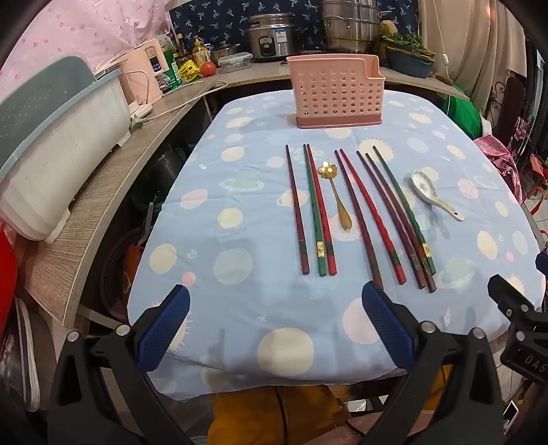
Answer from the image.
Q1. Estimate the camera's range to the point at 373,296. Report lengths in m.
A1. 0.096

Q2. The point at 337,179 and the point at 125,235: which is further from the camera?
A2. point at 125,235

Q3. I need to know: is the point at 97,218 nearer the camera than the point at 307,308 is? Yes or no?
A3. no

